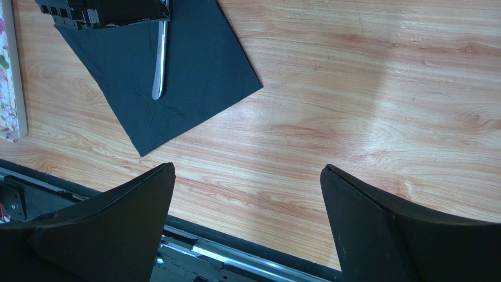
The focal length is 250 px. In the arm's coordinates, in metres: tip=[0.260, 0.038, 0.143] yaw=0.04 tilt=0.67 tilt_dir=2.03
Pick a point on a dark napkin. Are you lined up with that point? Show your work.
Dark napkin: pixel (213, 79)
Going straight down, the gripper lands at: (285, 123)
Offset right in the picture ≈ -0.081 m
Offset up in the picture ≈ 0.044 m
Picture right, in the arm's axes = (cos(yaw), sin(yaw)) = (cos(0.04), sin(0.04)) = (0.999, 0.040)
Picture up, in the arm's axes = (-sin(yaw), cos(yaw)) = (-0.040, 0.999)
Move = offset right × picture right + offset up × picture up = -0.081 × (0.999, 0.040) + 0.044 × (-0.040, 0.999) = (-0.083, 0.041) m
Target = tip + move = (0.260, 0.038) + (-0.083, 0.041) = (0.177, 0.079) m
Distance to move = √((-0.083)² + 0.041²) = 0.093 m
Lined up (within 0.02 m)? 0.093 ≥ 0.02, so no
